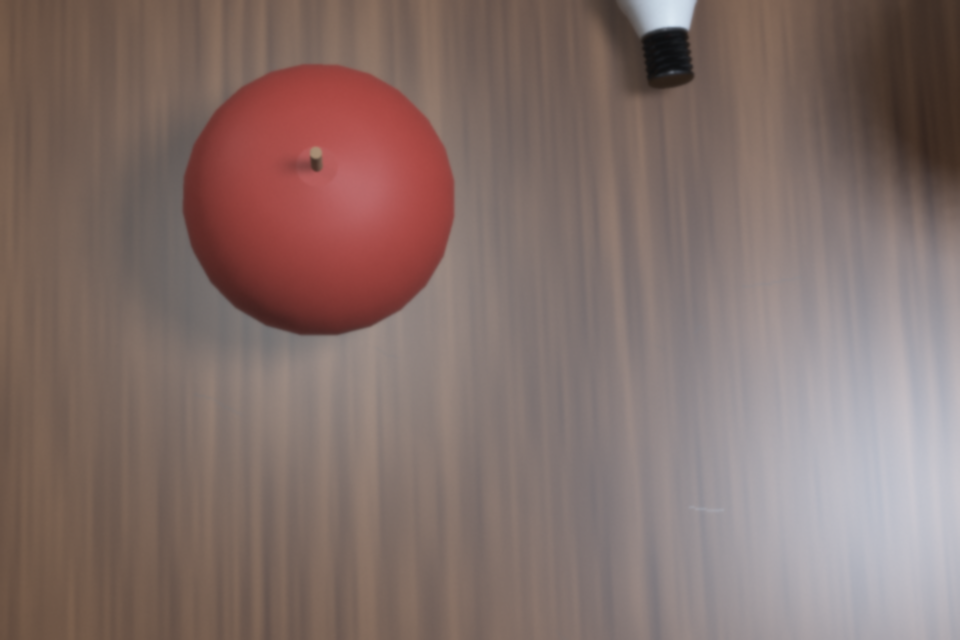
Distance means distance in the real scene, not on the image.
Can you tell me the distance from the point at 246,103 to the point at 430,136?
41 millimetres

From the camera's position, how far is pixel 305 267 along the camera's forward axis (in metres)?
0.366

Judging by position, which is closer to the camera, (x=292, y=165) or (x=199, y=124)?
(x=292, y=165)

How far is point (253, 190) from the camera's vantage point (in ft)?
1.196

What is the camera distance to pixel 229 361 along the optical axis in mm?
412

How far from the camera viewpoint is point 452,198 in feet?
1.271

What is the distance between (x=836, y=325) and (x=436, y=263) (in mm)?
106

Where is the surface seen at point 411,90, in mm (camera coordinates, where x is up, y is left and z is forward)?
(57, 17, 428)

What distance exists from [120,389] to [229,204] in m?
0.067

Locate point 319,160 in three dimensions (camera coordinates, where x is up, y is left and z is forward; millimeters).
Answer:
(33, 33, 356)

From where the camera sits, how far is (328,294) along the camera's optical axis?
1.215 feet

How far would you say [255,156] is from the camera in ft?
1.199

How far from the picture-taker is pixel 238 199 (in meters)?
0.366

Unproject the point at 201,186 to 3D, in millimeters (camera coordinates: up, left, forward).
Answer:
(29, 60, 372)

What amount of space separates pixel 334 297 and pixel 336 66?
0.175ft

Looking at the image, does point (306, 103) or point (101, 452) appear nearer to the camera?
point (306, 103)

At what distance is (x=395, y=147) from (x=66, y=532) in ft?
0.398

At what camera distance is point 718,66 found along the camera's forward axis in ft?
1.426

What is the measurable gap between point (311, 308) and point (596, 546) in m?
0.093

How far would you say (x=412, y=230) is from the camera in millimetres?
372
